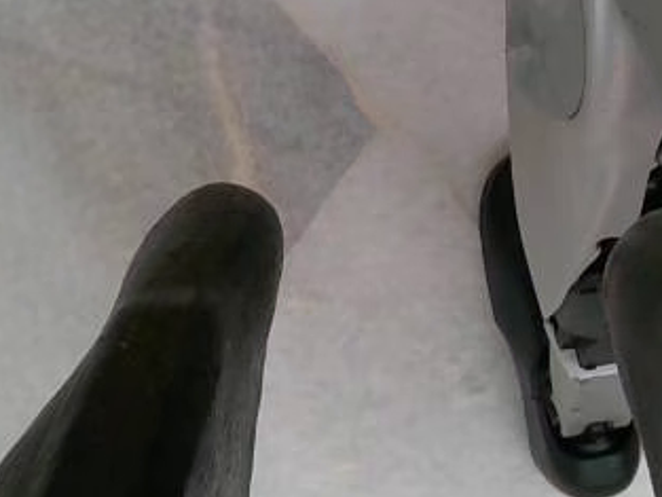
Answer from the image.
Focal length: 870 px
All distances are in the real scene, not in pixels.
The Euclidean distance from the spot at pixel (405, 197) to the spot at pixel (629, 212) measures 12.4 inches.
The camera sees the spot at pixel (419, 26) at a depth of 20.0 inches.
Looking through the camera, the spot at pixel (191, 138) is about 20.8 inches away.
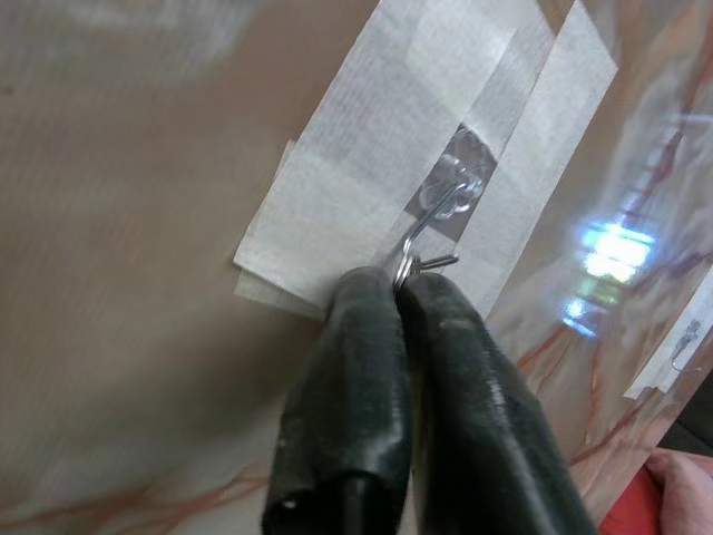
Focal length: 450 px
The Euclidean distance from the spot at pixel (272, 155) to the spot at pixel (252, 411) measures 2.5 inches.
The camera sees the spot at pixel (252, 411) at a depth of 4.3 inches.
Looking through the camera, the spot at pixel (272, 155) is about 3.5 inches away.
